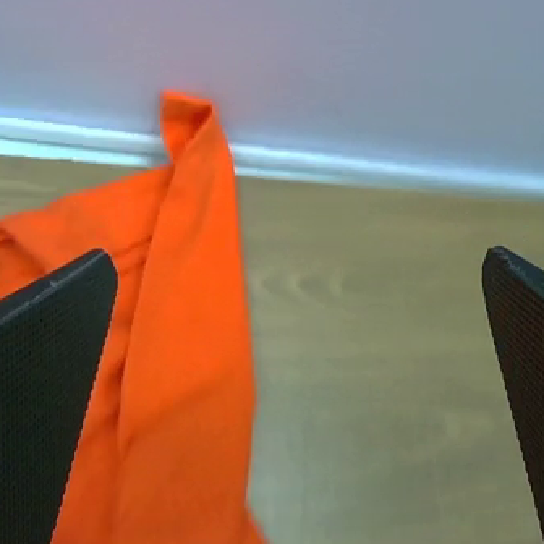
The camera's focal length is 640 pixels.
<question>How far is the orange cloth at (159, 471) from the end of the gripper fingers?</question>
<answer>17.4 cm</answer>
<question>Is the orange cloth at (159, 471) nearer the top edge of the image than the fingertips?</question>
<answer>no</answer>
